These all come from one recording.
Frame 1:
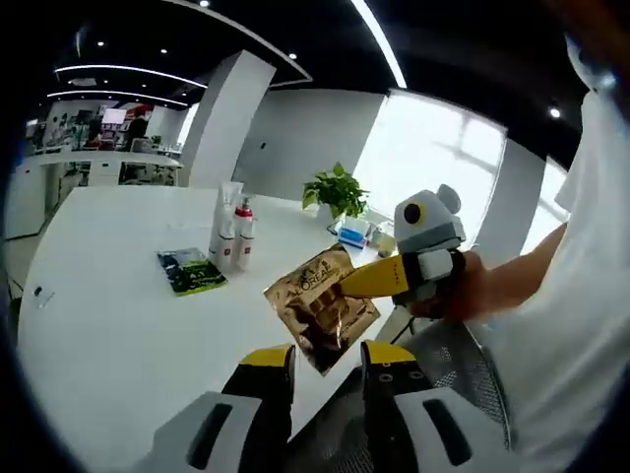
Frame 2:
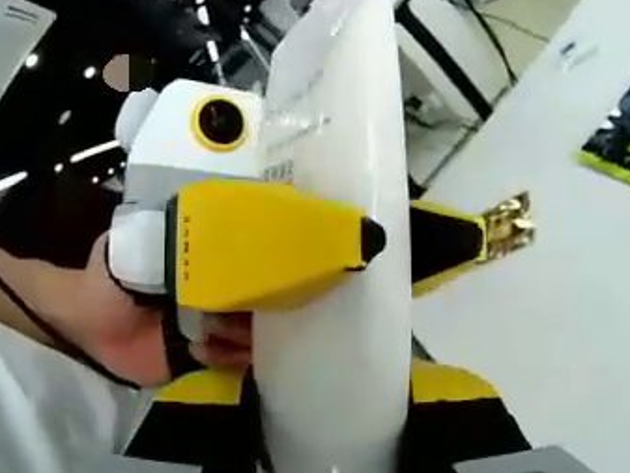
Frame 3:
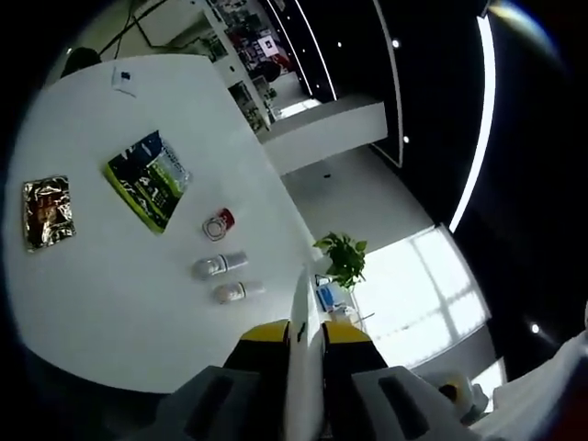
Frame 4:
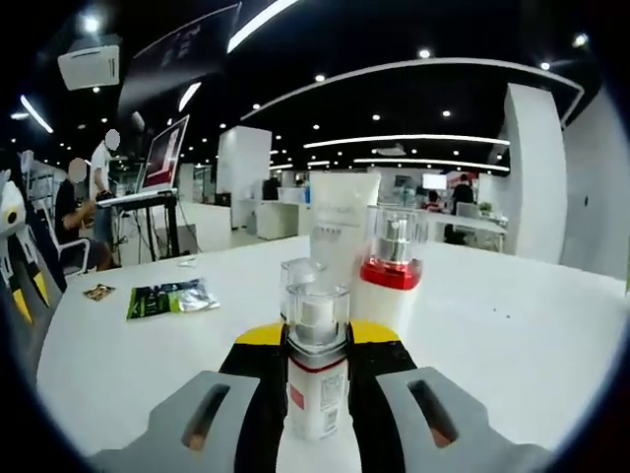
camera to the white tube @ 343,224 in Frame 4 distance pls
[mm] 141
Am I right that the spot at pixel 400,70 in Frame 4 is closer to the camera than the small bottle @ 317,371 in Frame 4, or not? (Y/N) N
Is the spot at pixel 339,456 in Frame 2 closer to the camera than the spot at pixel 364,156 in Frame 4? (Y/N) Y
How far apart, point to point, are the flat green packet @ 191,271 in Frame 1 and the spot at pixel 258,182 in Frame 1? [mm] 3043
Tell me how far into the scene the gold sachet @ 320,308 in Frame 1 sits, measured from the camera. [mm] 115
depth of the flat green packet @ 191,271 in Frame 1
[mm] 346
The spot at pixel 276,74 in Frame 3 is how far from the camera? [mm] 3097
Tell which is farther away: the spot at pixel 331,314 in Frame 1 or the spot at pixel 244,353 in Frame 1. spot at pixel 244,353 in Frame 1
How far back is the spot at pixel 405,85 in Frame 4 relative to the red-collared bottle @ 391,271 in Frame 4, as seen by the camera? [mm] 2339
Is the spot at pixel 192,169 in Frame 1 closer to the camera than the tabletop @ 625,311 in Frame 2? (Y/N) N
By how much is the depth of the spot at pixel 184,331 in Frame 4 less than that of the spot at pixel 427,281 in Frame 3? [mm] 1973
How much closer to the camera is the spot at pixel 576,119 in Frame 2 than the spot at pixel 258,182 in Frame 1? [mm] 2767
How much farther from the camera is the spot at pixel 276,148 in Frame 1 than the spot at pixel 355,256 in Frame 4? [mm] 2755
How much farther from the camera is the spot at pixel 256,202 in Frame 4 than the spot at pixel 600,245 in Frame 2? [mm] 3832
